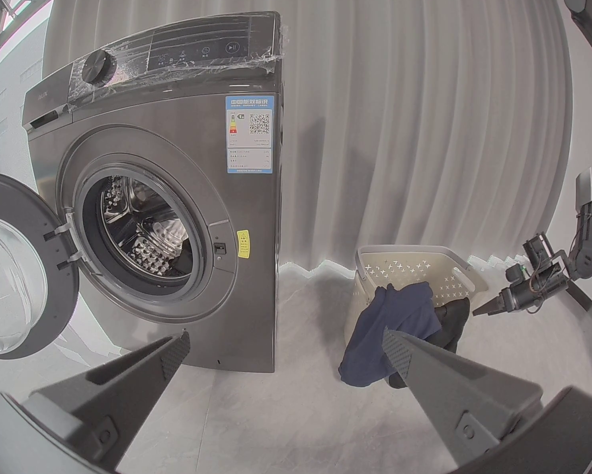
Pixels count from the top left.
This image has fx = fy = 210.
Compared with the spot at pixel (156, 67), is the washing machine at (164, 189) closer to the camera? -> No
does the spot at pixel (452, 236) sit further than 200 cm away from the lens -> No
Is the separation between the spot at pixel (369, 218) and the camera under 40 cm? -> No
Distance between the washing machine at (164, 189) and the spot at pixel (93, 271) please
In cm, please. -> 35.4 cm
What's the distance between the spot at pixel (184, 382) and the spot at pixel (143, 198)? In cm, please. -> 63.4 cm
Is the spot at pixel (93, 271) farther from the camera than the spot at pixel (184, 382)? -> No
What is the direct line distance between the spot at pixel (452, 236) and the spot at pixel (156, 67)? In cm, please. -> 138.4 cm
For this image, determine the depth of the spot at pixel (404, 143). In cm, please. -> 81.5 cm
